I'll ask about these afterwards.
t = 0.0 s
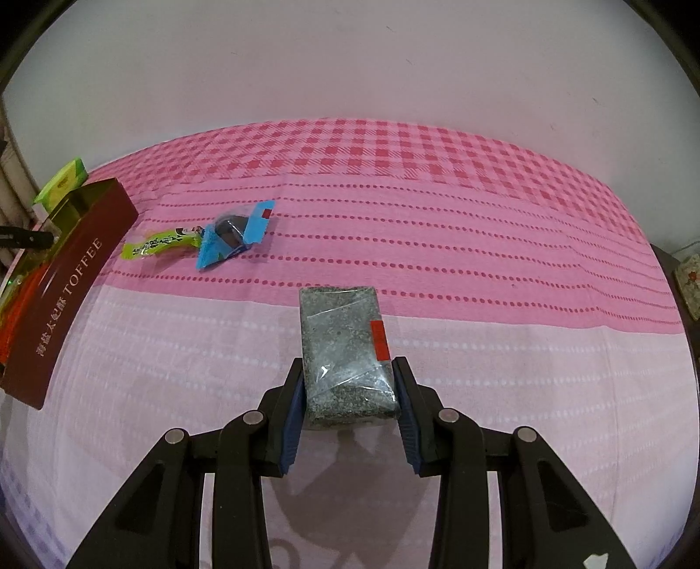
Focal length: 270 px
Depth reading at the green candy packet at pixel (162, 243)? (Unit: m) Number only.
0.152
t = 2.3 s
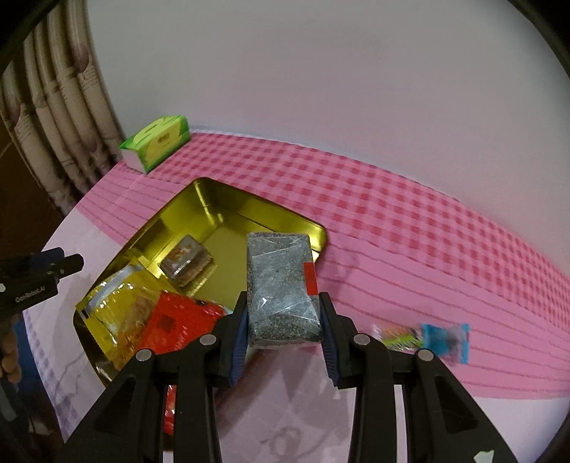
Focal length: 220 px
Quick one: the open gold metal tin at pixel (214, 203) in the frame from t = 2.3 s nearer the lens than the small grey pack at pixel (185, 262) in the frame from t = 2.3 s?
no
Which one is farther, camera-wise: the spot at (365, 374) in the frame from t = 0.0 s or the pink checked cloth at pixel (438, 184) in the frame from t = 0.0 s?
pink checked cloth at pixel (438, 184) in the frame from t = 0.0 s
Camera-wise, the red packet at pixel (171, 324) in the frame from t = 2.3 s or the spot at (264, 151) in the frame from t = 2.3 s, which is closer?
red packet at pixel (171, 324) in the frame from t = 2.3 s
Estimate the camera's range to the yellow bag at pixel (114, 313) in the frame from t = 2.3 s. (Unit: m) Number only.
0.150
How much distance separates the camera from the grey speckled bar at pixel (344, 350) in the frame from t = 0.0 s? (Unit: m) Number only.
0.110
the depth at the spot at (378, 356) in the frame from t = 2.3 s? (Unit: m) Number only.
0.065
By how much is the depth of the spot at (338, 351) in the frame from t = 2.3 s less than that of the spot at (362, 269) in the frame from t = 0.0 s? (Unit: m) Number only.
0.086
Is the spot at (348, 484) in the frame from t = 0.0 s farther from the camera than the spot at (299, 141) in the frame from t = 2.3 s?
no
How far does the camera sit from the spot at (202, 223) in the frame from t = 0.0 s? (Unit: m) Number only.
0.190
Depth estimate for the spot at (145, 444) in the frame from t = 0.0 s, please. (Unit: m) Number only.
0.099
